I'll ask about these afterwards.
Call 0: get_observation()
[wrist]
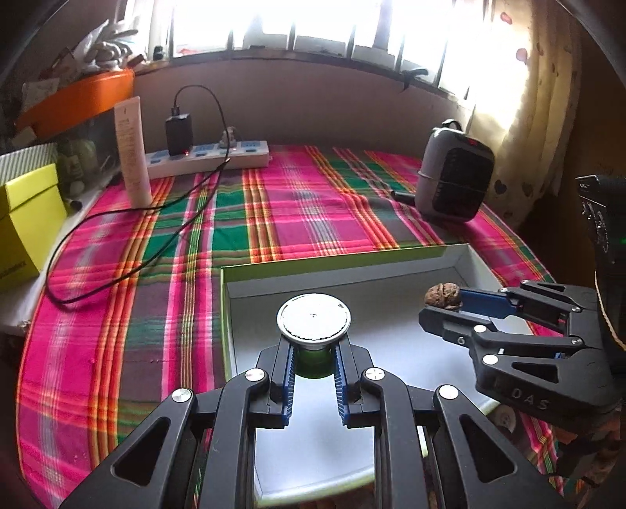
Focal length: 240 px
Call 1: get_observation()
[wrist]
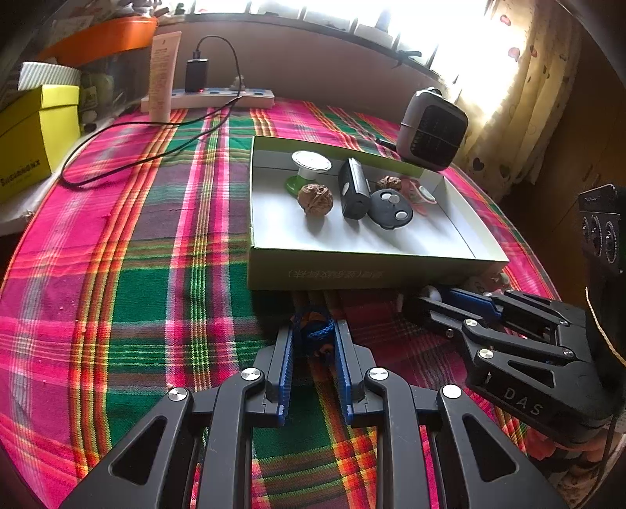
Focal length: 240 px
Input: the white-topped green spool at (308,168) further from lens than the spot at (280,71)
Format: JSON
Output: {"result": false}
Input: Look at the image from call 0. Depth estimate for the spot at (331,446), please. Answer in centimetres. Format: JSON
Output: {"result_cm": 11.4}
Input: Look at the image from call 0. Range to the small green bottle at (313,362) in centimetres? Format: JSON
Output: {"result_cm": 10.5}
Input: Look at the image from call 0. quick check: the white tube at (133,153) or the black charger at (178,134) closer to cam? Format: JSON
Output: {"result": "white tube"}
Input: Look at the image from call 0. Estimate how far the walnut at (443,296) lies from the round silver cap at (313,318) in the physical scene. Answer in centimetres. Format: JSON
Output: {"result_cm": 9.7}
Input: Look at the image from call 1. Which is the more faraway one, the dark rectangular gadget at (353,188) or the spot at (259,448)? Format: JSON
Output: {"result": "dark rectangular gadget at (353,188)"}
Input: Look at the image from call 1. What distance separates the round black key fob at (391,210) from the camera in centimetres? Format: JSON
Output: {"result_cm": 20.2}
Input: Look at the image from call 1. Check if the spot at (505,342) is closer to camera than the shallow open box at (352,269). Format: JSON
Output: {"result": true}
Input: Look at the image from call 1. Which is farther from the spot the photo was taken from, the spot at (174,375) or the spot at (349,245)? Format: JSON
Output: {"result": "spot at (349,245)"}
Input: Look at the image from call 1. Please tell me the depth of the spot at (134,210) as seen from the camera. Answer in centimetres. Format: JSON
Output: {"result_cm": 15.2}
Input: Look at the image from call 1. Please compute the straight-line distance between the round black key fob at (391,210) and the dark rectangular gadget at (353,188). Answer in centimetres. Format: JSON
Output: {"result_cm": 4.1}
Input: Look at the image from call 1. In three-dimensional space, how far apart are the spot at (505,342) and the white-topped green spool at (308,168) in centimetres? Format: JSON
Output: {"result_cm": 17.8}
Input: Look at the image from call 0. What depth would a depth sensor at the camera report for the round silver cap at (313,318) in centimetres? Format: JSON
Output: {"result_cm": 11.0}
